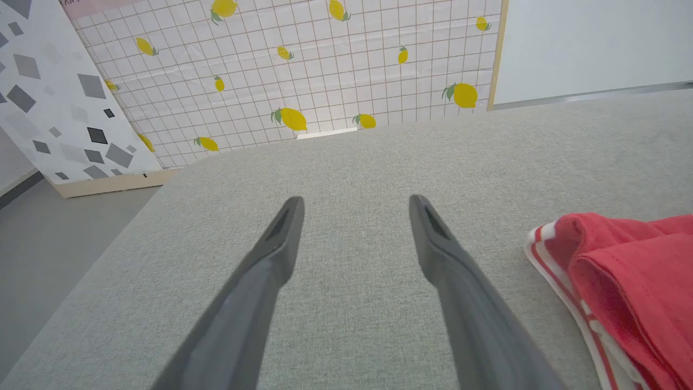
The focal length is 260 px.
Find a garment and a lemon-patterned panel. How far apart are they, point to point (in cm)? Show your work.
Garment: pixel (633, 271), depth ≈ 13.1 cm
Lemon-patterned panel: pixel (325, 65), depth ≈ 83.1 cm
Offset in the image plane ≈ 47.5 cm
Depth offset = 83.1 - 13.1 = 70.0 cm
Distance = √(offset in the image plane² + depth offset²) = √(47.5² + 70.0²) = 84.6 cm
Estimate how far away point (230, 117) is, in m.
0.931
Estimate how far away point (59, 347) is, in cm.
20.6
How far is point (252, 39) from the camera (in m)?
0.783
